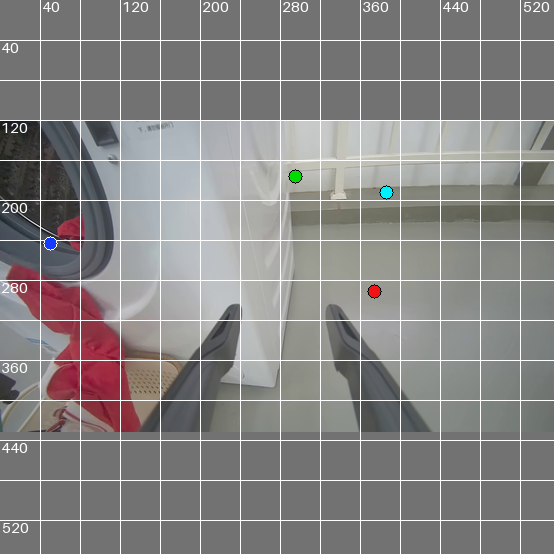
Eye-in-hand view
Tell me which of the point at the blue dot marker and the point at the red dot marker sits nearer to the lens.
the point at the blue dot marker

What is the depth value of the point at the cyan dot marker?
107.0 cm

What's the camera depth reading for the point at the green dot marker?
113.4 cm

